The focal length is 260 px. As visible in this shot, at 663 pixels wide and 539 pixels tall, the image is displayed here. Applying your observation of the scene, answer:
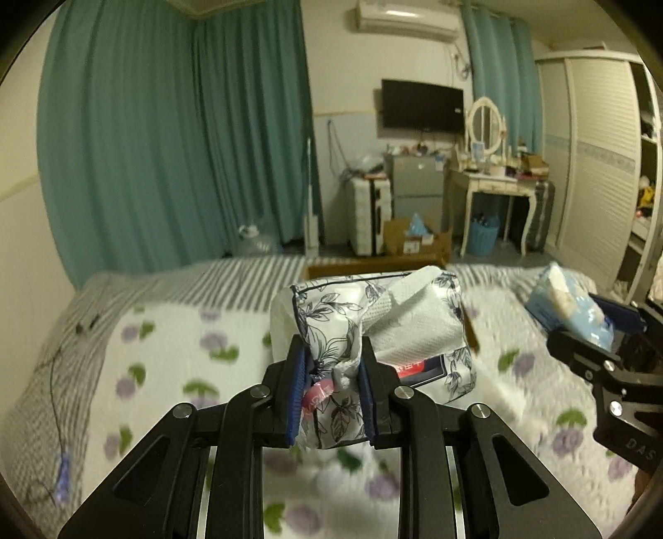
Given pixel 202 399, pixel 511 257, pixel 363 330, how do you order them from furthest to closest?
pixel 511 257 → pixel 202 399 → pixel 363 330

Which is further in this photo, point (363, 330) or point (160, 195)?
point (160, 195)

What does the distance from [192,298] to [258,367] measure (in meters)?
0.227

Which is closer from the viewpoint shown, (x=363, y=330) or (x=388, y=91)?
(x=363, y=330)

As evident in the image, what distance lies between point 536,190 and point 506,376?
2.115m

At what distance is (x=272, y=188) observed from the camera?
6.759 ft

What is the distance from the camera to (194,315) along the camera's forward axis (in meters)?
0.408

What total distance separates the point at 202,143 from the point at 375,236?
62.83 inches

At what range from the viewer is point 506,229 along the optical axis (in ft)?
6.670

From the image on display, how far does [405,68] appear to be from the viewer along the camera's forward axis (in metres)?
1.465

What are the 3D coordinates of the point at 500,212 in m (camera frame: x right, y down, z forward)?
(1.620, -0.632, 1.984)

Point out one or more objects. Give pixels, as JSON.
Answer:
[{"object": "cable", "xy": [52, 388]}]

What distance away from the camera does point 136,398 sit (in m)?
0.245

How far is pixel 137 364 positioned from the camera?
288mm

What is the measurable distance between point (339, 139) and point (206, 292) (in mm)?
1784

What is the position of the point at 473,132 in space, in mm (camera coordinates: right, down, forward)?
(1220, -1247, 1664)

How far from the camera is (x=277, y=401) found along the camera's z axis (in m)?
0.075

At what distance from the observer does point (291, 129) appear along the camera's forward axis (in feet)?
6.001
